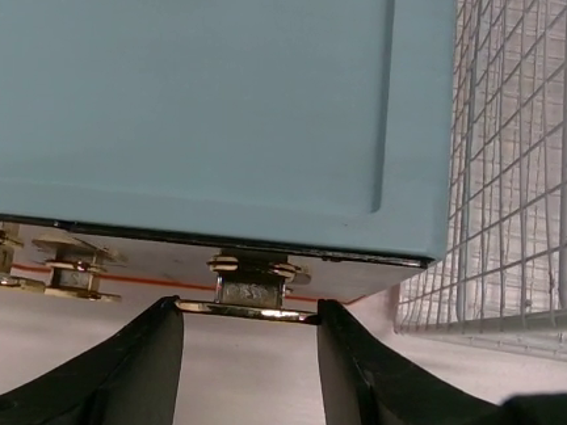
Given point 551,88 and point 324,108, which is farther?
point 551,88

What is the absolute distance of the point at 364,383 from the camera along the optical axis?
0.268 ft

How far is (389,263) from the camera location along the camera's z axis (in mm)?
109

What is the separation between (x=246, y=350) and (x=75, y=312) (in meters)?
0.09

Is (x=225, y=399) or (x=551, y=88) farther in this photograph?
(x=551, y=88)

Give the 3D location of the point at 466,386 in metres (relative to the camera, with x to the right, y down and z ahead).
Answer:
(0.087, 0.083, 0.240)

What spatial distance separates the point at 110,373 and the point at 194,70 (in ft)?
0.23

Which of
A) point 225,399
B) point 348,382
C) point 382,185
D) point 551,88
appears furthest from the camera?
point 551,88

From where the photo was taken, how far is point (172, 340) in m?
0.13

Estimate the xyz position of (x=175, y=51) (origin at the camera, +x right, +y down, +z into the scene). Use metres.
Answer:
(-0.025, -0.037, 0.120)

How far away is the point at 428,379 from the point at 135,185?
7.1cm

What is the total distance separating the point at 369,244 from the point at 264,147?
3.1 centimetres

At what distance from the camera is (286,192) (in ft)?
0.36

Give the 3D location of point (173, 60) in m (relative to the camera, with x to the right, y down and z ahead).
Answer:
(-0.025, -0.034, 0.119)

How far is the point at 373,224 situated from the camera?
0.11 metres

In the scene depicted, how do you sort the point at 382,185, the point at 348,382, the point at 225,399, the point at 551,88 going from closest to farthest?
the point at 348,382 < the point at 382,185 < the point at 225,399 < the point at 551,88

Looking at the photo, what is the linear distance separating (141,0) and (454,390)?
4.25 inches

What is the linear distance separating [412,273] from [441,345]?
5.70 inches

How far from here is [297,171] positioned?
0.11 meters

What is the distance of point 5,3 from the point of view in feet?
0.40

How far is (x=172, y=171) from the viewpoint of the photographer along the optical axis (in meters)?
0.11

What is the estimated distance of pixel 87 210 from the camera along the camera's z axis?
109 millimetres

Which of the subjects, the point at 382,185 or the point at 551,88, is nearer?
the point at 382,185
